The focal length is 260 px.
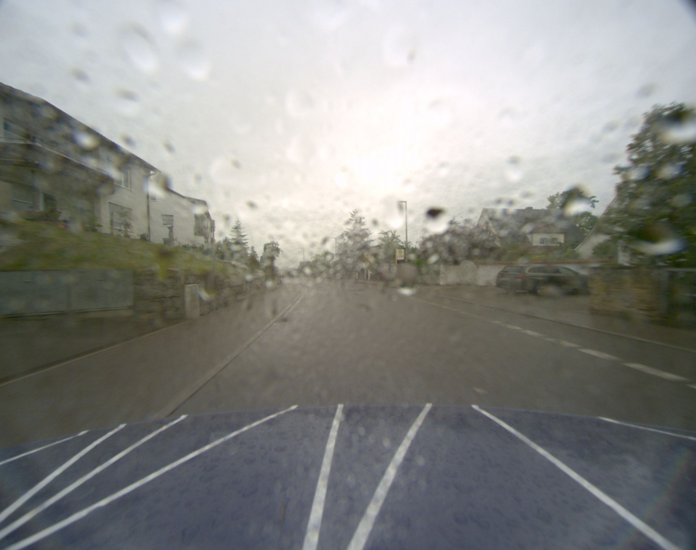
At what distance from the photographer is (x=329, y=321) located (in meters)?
8.61

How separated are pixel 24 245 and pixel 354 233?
47.9 m

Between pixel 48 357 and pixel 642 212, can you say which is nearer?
pixel 48 357

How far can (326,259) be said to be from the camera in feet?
244

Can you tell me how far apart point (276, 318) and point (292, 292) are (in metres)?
11.6

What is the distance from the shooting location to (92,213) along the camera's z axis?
47.8 feet

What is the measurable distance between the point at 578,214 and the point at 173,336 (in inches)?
2163

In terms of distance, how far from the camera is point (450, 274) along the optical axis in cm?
1975

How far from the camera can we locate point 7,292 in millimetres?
5741

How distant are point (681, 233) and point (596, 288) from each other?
212cm

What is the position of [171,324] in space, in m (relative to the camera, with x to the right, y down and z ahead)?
(-5.19, 1.46, 7.55)

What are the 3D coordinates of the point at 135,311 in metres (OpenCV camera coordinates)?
(-5.83, 1.00, 7.02)

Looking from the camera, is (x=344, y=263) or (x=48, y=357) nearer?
(x=48, y=357)

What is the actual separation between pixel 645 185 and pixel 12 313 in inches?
619

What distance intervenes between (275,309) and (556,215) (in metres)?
43.4

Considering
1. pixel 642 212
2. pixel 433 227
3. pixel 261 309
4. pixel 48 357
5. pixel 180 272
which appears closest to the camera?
pixel 48 357

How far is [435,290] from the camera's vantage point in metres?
17.4

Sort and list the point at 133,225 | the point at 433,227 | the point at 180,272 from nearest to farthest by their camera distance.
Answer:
the point at 180,272 < the point at 133,225 < the point at 433,227

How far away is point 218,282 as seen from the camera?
1093 centimetres

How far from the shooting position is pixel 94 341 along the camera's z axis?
5401 millimetres

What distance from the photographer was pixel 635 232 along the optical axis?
271 inches

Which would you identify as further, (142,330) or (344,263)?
(344,263)

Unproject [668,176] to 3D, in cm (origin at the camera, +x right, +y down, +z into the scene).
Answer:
(804, -247, 675)
